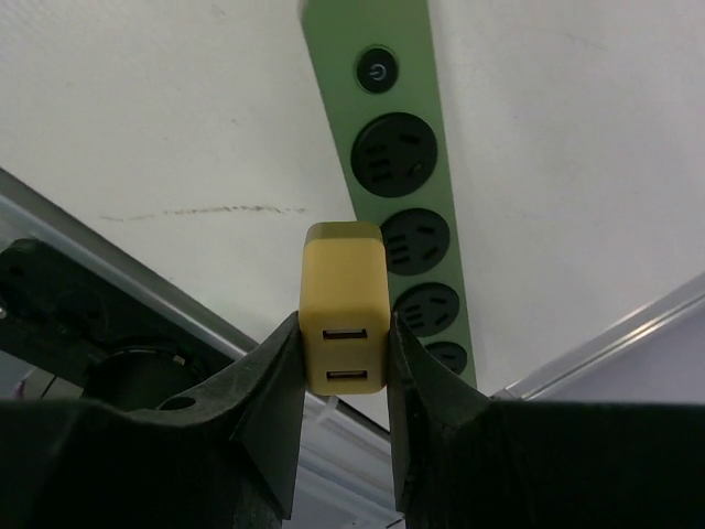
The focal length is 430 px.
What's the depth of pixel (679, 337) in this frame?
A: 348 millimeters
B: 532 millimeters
A: 348 millimeters

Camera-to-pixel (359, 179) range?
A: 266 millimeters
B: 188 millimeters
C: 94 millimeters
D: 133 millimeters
B: 188 millimeters

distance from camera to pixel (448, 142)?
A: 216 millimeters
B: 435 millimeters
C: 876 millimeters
A: 216 millimeters

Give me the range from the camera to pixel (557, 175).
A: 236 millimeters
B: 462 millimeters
A: 236 millimeters

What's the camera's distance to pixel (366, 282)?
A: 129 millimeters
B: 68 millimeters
A: 129 millimeters

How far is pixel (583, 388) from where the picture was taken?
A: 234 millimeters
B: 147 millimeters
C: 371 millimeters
C: 371 millimeters

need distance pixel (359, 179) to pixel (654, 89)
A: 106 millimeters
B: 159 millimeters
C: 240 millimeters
B: 159 millimeters

